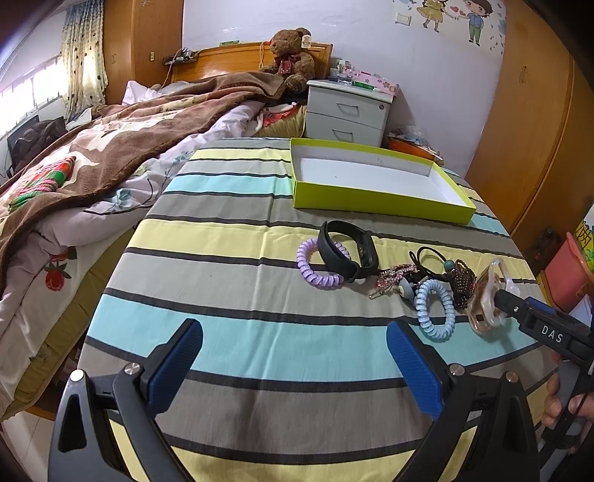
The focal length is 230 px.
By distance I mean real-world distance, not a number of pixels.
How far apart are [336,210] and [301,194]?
4.8cm

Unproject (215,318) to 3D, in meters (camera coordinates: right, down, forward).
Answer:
(-0.059, 0.048, 0.160)

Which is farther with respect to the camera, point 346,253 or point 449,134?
point 449,134

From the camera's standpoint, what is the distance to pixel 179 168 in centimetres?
47.0

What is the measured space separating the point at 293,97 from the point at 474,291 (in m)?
1.189

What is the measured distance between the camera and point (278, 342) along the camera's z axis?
15.2cm

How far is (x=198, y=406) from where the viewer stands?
0.114m

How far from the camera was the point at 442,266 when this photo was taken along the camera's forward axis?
217 millimetres

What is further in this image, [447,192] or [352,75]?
[352,75]

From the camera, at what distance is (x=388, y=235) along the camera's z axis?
0.787ft

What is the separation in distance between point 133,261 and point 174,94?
133.2 centimetres

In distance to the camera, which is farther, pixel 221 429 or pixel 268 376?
pixel 268 376

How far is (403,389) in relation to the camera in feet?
0.428

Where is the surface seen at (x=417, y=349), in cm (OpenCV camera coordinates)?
(5.3, 4.0, 8.2)

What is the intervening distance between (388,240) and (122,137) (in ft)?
2.635

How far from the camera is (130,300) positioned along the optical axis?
0.517 feet

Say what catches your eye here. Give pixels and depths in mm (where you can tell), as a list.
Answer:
- black band (347, 248)
- brown blanket (111, 141)
- empty lime-green box (375, 176): 332 mm
- light blue coil tie (434, 307)
- purple coil tie (320, 265)
- teddy bear (290, 59): 891 mm

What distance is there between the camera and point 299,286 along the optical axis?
0.186m
